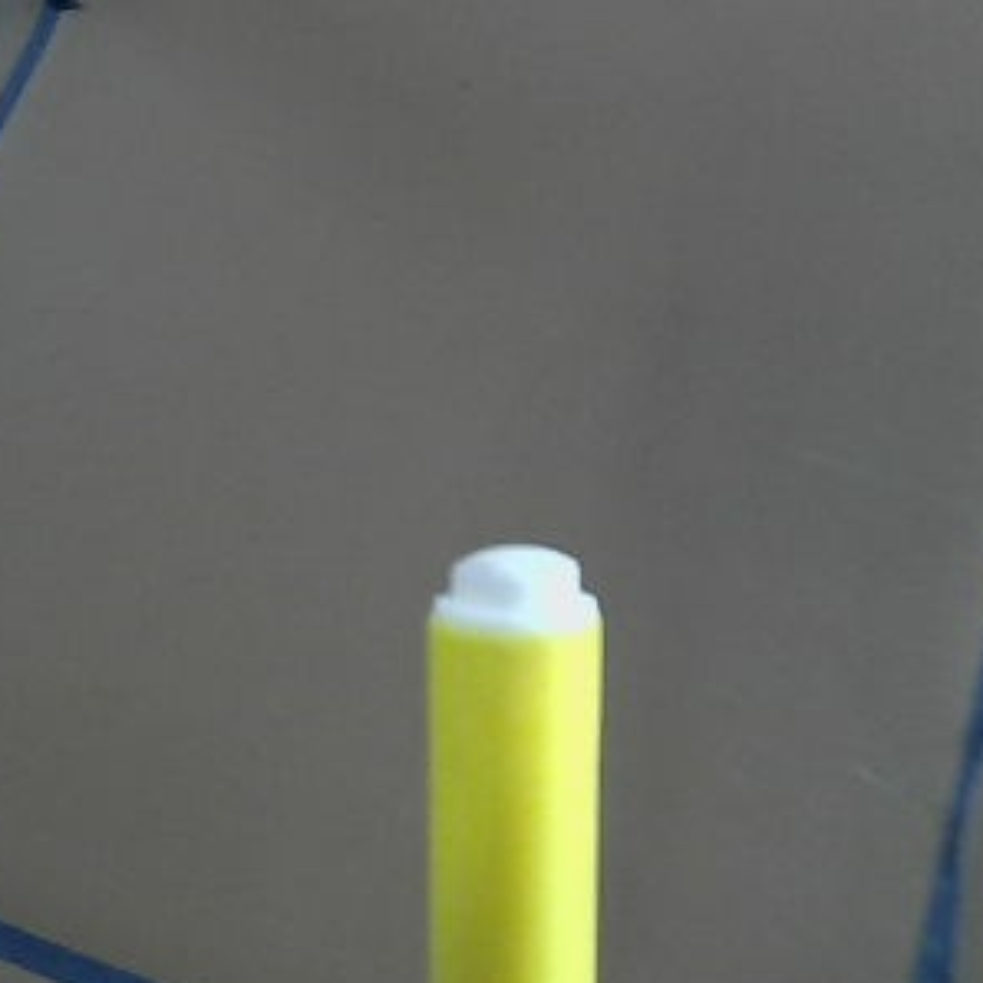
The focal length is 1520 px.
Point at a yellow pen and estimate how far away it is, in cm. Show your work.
Location: (516, 621)
Edge pixels: (433, 905), (595, 905)
Size in the image = 595 − 433 = 162 px
Real size ≈ 1.4 cm
Depth = focal length × real size ÷ size in the image = 1520 × 1.4 ÷ 162 = 13.1 cm
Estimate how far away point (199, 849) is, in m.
0.446
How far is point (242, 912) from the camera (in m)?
0.434
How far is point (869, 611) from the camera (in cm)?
42.2
